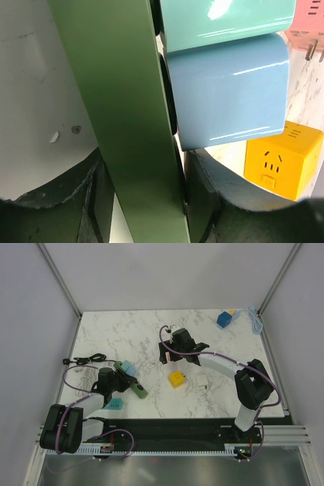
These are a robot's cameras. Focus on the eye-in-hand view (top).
**Quick check: how far is the light blue plug at (230, 92) from pixel (28, 124)?**
Just about 84 mm.

**Looking at this photo, what's the depth of the light blue plug at (230, 92)?**
I'd estimate 99 mm.

**What distance is the green power strip at (114, 81) from the camera at?**
Maybe 89 mm.

**Guess how far pixel (96, 155) is from the lens.**
Maybe 113 mm.

**How far away does pixel (28, 124) sit from the point where this was shot?**
Roughly 115 mm from the viewpoint.

**Guess how far pixel (149, 117) is from the lens.**
Estimated at 98 mm.

**Relative to the camera, is pixel (83, 198) nearer than pixel (278, 131)?**
yes

